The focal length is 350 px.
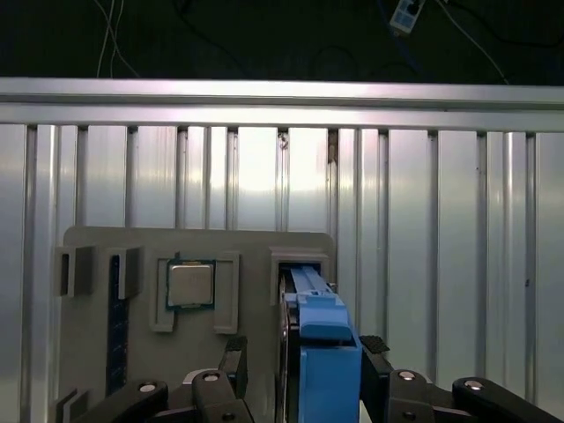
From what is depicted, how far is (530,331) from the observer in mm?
279

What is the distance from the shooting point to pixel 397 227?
0.915 feet

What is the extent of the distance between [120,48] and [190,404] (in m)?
1.277

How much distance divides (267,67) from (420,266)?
1.000m

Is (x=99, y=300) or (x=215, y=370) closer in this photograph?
(x=215, y=370)

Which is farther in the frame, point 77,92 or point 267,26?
point 267,26

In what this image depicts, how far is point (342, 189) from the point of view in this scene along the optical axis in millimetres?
279

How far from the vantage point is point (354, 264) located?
0.911 ft

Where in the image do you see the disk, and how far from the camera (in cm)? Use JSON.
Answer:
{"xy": [322, 353], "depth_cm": 11.7}

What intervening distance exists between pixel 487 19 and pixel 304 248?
128.4 centimetres

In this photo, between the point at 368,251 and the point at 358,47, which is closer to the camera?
the point at 368,251

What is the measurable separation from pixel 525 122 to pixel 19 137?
15.99 inches

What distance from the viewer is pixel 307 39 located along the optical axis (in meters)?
1.120

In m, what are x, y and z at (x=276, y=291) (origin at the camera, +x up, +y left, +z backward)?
(-0.051, 0.002, -0.237)

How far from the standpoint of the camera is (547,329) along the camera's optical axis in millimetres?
278

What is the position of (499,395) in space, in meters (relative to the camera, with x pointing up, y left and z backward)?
(-0.053, -0.065, -0.103)

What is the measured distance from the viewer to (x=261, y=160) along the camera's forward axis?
0.279 metres

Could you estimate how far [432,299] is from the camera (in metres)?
0.278
